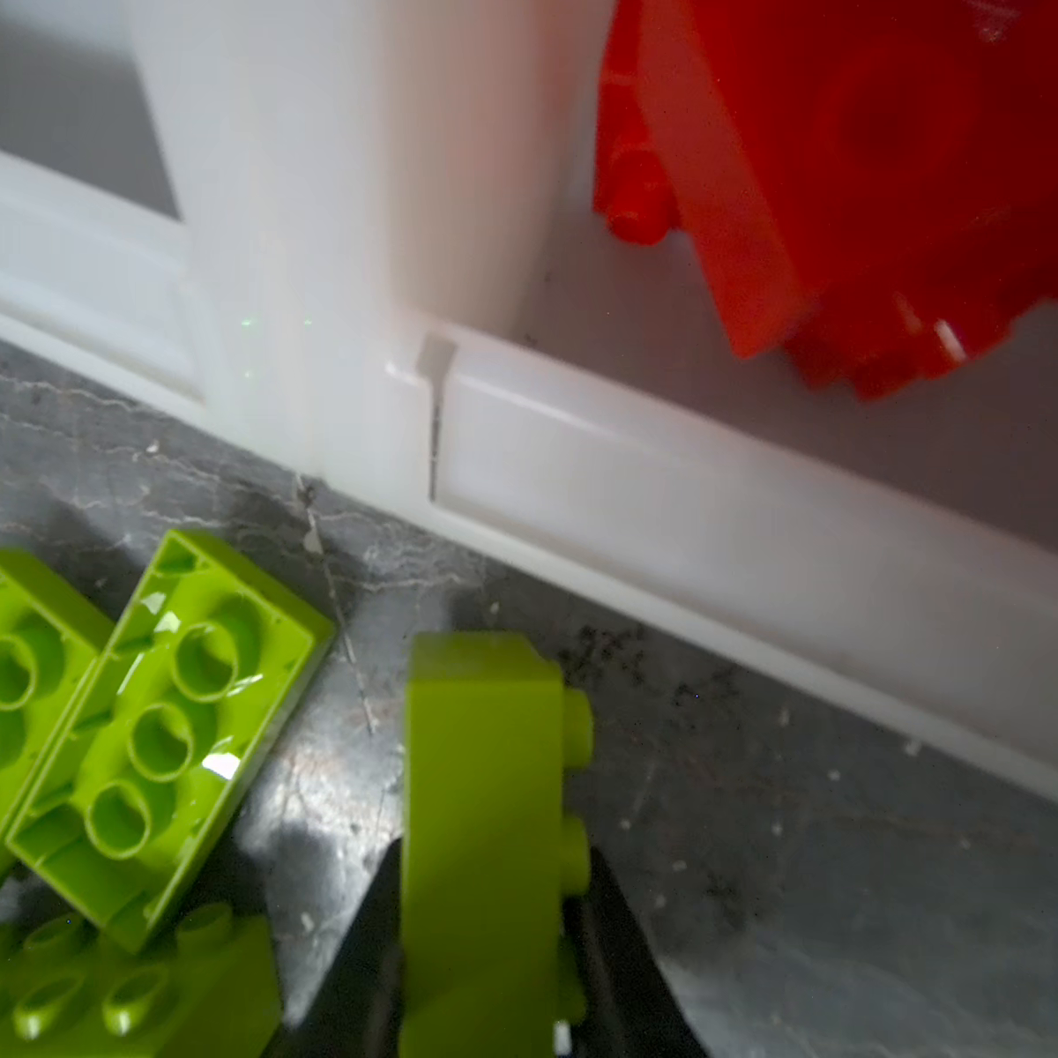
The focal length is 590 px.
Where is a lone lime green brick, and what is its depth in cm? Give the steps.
Pixel: (480, 733)
Endpoints: (402, 843), (589, 848)
Size in the image = sqrt((589 - 402)^2 + (848 - 843)^2) = 187 px
Physical size: about 2.3 cm
Depth = focal length * physical size / size in the image = 590 * 2.3 / 187 = 7.3 cm
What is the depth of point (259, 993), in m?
0.11
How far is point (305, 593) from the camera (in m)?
0.11
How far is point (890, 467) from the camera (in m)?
0.09
